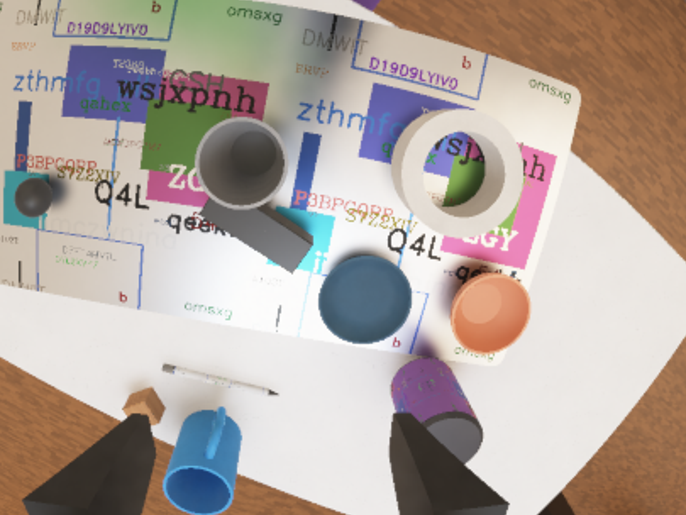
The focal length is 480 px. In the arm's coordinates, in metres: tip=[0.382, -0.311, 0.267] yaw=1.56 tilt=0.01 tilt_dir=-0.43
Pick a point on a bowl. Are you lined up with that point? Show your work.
Bowl: at (365, 300)
Going straight down, the gripper lands at: (289, 215)
Offset right in the picture: about 0.073 m
Offset up in the picture: about -0.086 m
Picture right, in the arm's axes = (cos(yaw), sin(yaw)) = (cos(1.56), sin(1.56)) = (0.011, 1.000)
Picture up, in the arm's axes = (-sin(yaw), cos(yaw)) = (-1.000, 0.011)
Move = offset right * picture right + offset up * picture up = 0.073 * (0.011, 1.000) + (-0.086) * (-1.000, 0.011) = (0.087, 0.072) m
Goal = tip + move = (0.382, -0.311) + (0.087, 0.072) = (0.469, -0.239) m
Distance to move = sqrt(0.087^2 + 0.072^2) = 0.113 m
Lined up (within 0.02 m)? 0.113 >= 0.02, so no
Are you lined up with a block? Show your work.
Block: at (263, 232)
Going straight down, the gripper lands at: (289, 215)
Offset right in the picture: about -0.023 m
Offset up in the picture: about -0.008 m
Picture right, in the arm's axes = (cos(yaw), sin(yaw)) = (cos(1.56), sin(1.56)) = (0.011, 1.000)
Picture up, in the arm's axes = (-sin(yaw), cos(yaw)) = (-1.000, 0.011)
Move = offset right * picture right + offset up * picture up = -0.023 * (0.011, 1.000) + (-0.008) * (-1.000, 0.011) = (0.008, -0.023) m
Goal = tip + move = (0.382, -0.311) + (0.008, -0.023) = (0.390, -0.334) m
Distance to move = sqrt(0.008^2 + (-0.023)^2) = 0.024 m
Lined up (within 0.02 m)? 0.024 >= 0.02, so no
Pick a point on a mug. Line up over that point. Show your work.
Mug: at (195, 453)
Going straight down, the gripper lands at: (289, 215)
Offset right in the picture: about -0.100 m
Offset up in the picture: about -0.219 m
Picture right, in the arm's axes = (cos(yaw), sin(yaw)) = (cos(1.56), sin(1.56)) = (0.011, 1.000)
Picture up, in the arm's axes = (-sin(yaw), cos(yaw)) = (-1.000, 0.011)
Move = offset right * picture right + offset up * picture up = -0.100 * (0.011, 1.000) + (-0.219) * (-1.000, 0.011) = (0.218, -0.102) m
Goal = tip + move = (0.382, -0.311) + (0.218, -0.102) = (0.600, -0.413) m
Distance to move = sqrt(0.218^2 + (-0.102)^2) = 0.241 m
Lined up before the move (within 0.02 m)? 0.241 >= 0.02, so no
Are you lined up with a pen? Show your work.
Pen: at (219, 380)
Going straight down, the gripper lands at: (289, 215)
Offset right in the picture: about -0.080 m
Offset up in the picture: about -0.175 m
Picture right, in the arm's axes = (cos(yaw), sin(yaw)) = (cos(1.56), sin(1.56)) = (0.011, 1.000)
Picture up, in the arm's axes = (-sin(yaw), cos(yaw)) = (-1.000, 0.011)
Move = offset right * picture right + offset up * picture up = -0.080 * (0.011, 1.000) + (-0.175) * (-1.000, 0.011) = (0.174, -0.082) m
Goal = tip + move = (0.382, -0.311) + (0.174, -0.082) = (0.556, -0.393) m
Distance to move = sqrt(0.174^2 + (-0.082)^2) = 0.192 m
Lined up (within 0.02 m)? 0.192 >= 0.02, so no
